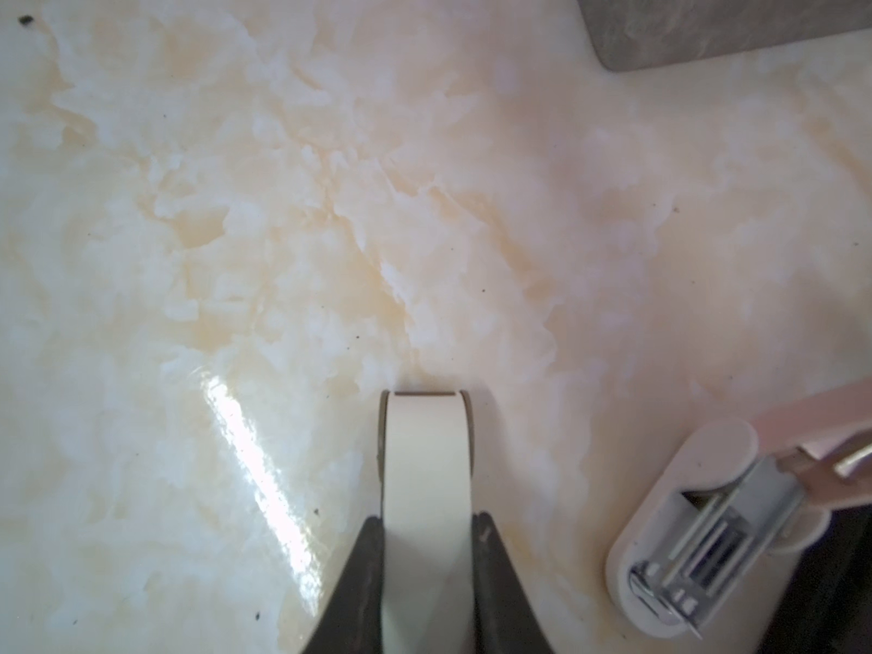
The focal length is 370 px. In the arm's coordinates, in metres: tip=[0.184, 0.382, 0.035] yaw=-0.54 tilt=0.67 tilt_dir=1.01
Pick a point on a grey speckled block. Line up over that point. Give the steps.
Grey speckled block: pixel (642, 32)
Spot straight below the gripper: (419, 536)
Gap right in the picture ≈ 0.083 m
Gap up in the picture ≈ 0.156 m
Picture right, in the arm's axes = (cos(yaw), sin(yaw)) = (cos(-0.54), sin(-0.54)) = (0.858, -0.514)
Picture up, in the arm's axes = (-sin(yaw), cos(yaw)) = (0.514, 0.858)
Move = gap right * picture right + gap up * picture up = 0.083 * (0.858, -0.514) + 0.156 * (0.514, 0.858) = (0.151, 0.091) m
Goal = tip + move = (0.184, 0.382) + (0.151, 0.091) = (0.335, 0.473) m
Distance to move = sqrt(0.151^2 + 0.091^2) = 0.176 m
Lined up to begin with (within 0.02 m)? 0.176 >= 0.02, so no
